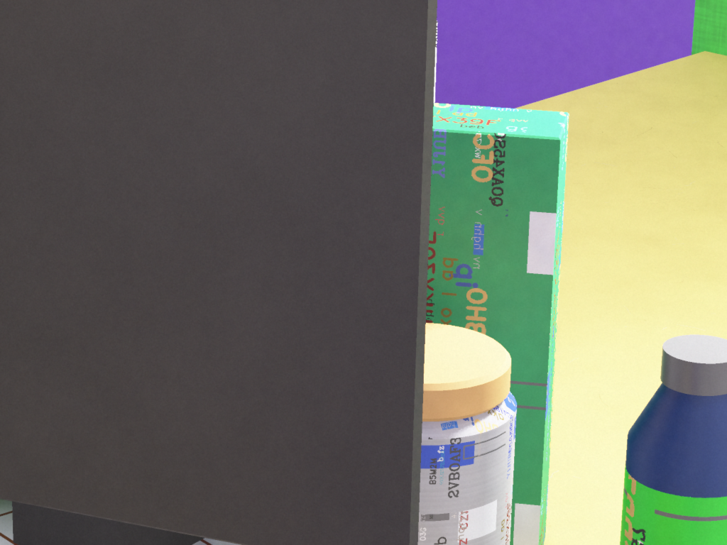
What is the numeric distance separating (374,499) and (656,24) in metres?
4.181

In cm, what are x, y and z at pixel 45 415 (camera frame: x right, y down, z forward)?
(-9.9, 4.4, 74.6)

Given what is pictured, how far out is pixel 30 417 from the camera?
0.748 metres

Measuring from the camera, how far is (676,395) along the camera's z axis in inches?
35.64

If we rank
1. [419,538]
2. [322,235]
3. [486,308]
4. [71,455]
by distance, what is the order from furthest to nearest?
[486,308], [419,538], [71,455], [322,235]

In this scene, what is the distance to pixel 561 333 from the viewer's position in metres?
1.265

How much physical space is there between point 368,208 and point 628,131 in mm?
965

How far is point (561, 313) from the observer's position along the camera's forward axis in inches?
50.97

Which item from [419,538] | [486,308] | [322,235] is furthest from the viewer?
[486,308]

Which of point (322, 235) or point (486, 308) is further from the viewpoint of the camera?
point (486, 308)

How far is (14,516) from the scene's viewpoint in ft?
3.318

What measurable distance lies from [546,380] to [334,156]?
306 mm

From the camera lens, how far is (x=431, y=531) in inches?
35.10

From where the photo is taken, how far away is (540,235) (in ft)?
3.112

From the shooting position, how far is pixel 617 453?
3.675 feet

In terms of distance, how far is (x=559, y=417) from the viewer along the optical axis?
3.802 ft

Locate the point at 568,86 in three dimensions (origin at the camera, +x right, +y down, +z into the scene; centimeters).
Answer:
(36.9, -33.5, 434.7)

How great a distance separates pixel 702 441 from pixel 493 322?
107 mm

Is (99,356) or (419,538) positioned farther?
(419,538)

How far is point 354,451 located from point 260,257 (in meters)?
0.064

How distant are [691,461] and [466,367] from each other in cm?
9.1

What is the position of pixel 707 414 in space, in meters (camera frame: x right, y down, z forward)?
(0.129, 0.053, 0.901)

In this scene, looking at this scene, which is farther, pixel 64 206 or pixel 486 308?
pixel 486 308
